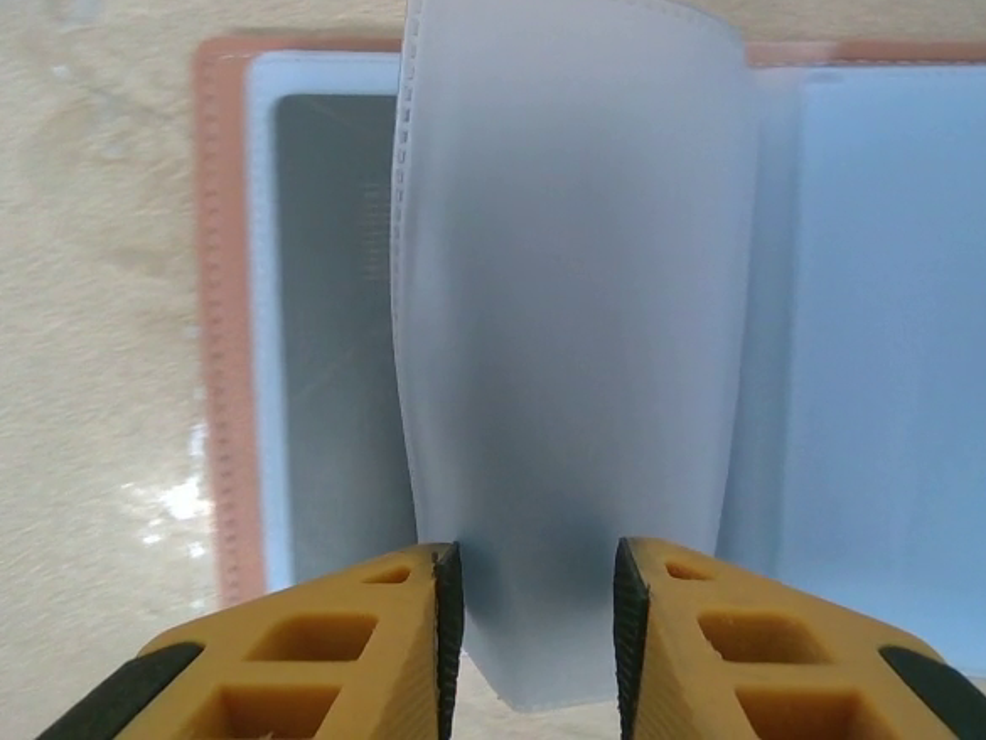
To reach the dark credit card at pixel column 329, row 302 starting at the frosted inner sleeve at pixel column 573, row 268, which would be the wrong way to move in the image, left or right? right
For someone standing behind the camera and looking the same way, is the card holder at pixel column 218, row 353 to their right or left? left
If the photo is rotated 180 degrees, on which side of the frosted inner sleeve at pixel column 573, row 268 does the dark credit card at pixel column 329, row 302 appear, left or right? right
